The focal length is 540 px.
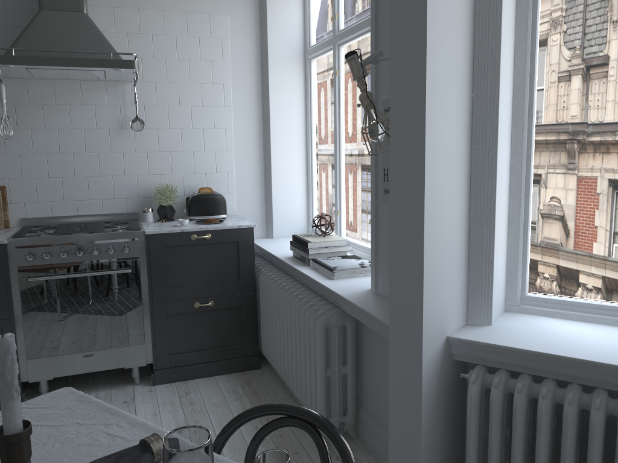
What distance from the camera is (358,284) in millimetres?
2729

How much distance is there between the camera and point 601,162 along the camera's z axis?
2.02 meters

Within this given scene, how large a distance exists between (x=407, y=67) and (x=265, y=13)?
2626mm

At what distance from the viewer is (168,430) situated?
2963 mm

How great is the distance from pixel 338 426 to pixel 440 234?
137 centimetres

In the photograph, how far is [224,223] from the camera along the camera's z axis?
368 centimetres

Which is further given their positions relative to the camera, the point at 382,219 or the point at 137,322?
the point at 137,322

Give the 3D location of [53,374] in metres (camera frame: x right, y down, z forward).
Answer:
(-1.59, 0.89, 3.32)

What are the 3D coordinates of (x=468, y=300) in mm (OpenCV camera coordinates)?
(617, 268, 2076)

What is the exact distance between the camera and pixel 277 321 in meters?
3.34

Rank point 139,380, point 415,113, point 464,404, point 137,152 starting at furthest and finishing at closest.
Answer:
point 137,152
point 139,380
point 464,404
point 415,113

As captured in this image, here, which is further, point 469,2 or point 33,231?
point 33,231

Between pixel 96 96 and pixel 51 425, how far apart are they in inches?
115

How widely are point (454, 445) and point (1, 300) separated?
2654mm

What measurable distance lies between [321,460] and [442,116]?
115cm

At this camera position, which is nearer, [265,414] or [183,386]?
[265,414]

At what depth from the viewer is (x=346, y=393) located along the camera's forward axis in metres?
2.84

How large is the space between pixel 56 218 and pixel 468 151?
9.73 ft

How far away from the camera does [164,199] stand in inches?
151

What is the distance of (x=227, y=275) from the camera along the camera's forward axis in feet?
11.9

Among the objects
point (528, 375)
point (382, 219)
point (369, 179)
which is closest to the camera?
point (528, 375)

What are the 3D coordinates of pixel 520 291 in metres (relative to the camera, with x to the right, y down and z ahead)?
(0.88, 0.25, 2.22)

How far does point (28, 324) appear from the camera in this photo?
10.6 feet
